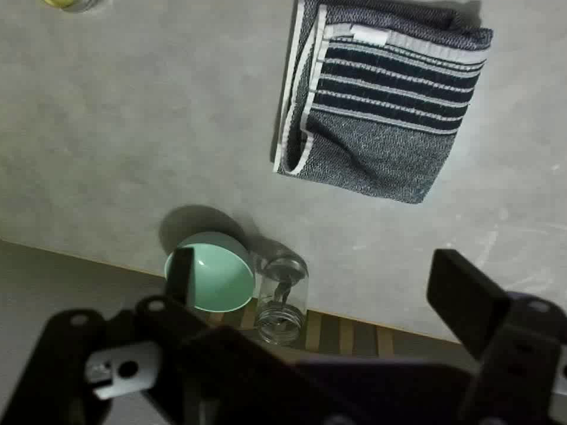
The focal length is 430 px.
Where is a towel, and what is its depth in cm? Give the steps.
Location: (387, 58)
Edges: (286, 81), (465, 112)
Span in the image = √((465 − 286)² + (112 − 81)²) = 182 px
Physical span ≈ 21.5 cm
Distance = focal length × physical span / span in the image = 430 × 21.5 / 182 = 50.8 cm
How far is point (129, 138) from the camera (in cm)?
67.1
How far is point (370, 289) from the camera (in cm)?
75.3
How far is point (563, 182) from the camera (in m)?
0.576
